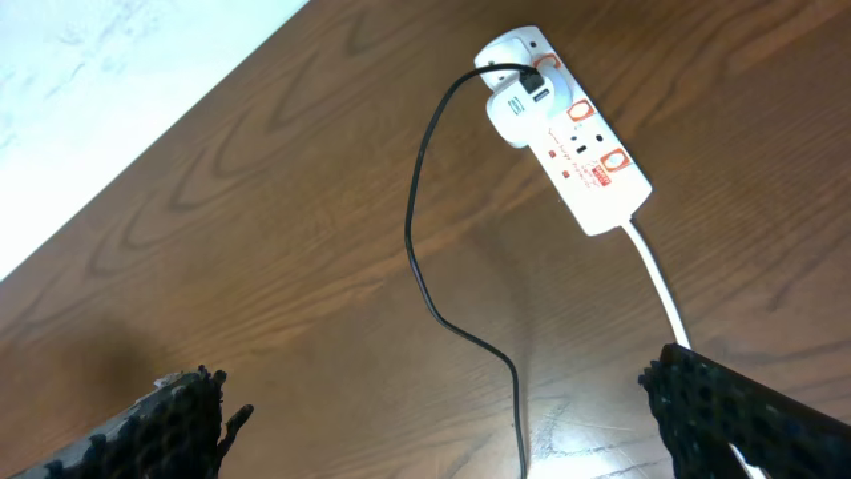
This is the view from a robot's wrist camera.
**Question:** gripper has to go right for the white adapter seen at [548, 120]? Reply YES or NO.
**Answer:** YES

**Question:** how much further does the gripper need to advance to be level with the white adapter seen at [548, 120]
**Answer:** 0.306 metres

